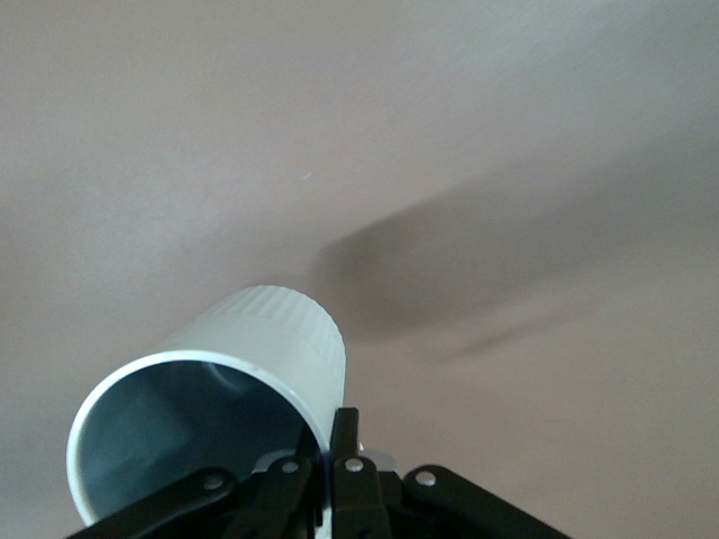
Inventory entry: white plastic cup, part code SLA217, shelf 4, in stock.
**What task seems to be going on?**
Gripping a white cup

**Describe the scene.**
A black gripper holds a white, cup-like container by its rim, with its open end facing the camera. Behind it is a plain, pale greyish-beige surface with a soft dark shadow across it.

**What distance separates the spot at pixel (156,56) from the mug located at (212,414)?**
0.208 metres

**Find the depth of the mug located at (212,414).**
0.192 metres

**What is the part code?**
SLA217

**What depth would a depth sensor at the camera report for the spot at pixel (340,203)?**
0.271 metres

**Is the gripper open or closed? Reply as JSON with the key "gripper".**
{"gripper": "closed"}

